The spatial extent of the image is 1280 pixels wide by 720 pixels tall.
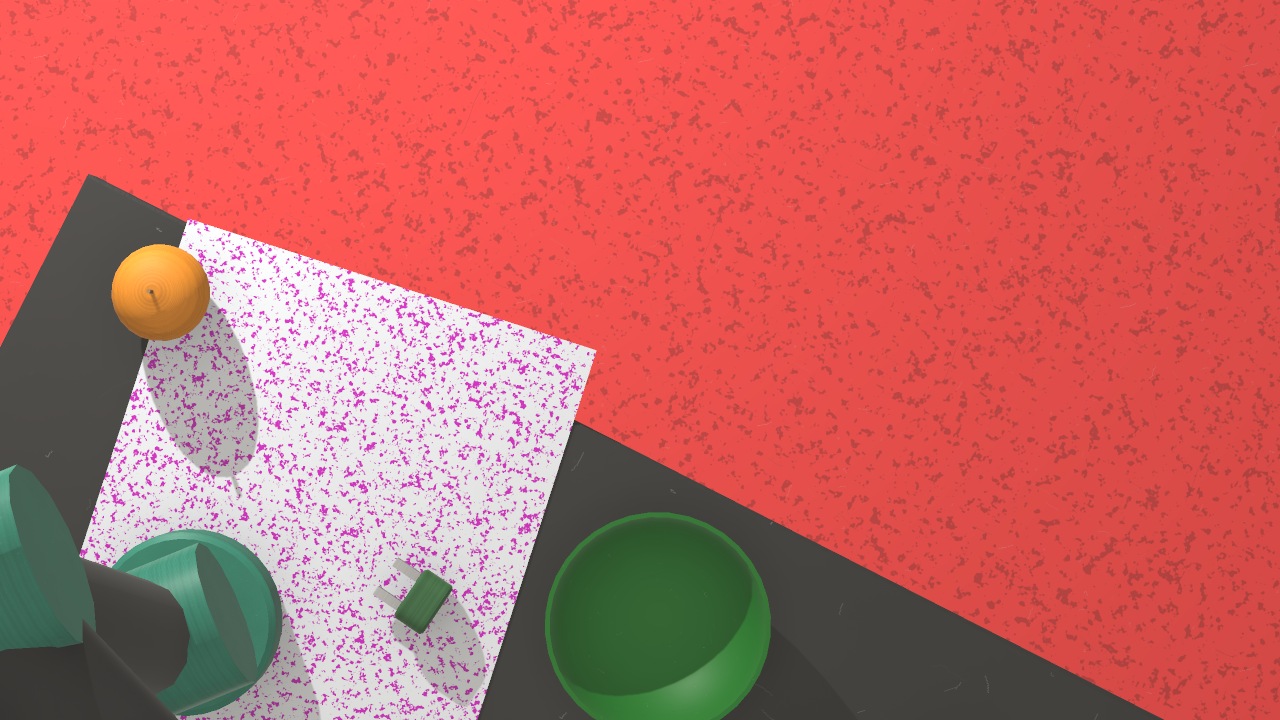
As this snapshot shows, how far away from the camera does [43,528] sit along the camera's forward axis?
108.4 cm

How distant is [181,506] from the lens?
1.53 m

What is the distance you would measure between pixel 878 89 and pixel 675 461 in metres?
0.40

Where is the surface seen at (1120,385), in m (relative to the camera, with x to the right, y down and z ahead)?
(0.450, 0.024, 2.212)

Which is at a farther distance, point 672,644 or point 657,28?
point 657,28

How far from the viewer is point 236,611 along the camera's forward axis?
1.42 meters

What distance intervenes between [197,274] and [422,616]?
258 mm

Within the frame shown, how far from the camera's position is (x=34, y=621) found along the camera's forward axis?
1.05 m

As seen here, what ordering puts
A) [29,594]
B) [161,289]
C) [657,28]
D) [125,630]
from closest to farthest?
1. [29,594]
2. [125,630]
3. [161,289]
4. [657,28]

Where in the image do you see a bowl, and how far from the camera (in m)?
(657, 621), 1.523 m

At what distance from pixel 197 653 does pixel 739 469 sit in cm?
92.7

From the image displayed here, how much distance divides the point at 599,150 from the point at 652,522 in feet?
2.56

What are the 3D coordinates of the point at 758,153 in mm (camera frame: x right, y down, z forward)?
(111, -193, 2212)

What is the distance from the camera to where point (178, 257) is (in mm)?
1482

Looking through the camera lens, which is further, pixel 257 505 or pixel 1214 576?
pixel 1214 576

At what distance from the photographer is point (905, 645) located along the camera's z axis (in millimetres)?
1528

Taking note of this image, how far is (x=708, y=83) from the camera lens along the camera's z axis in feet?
7.26

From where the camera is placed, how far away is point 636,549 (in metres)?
1.52
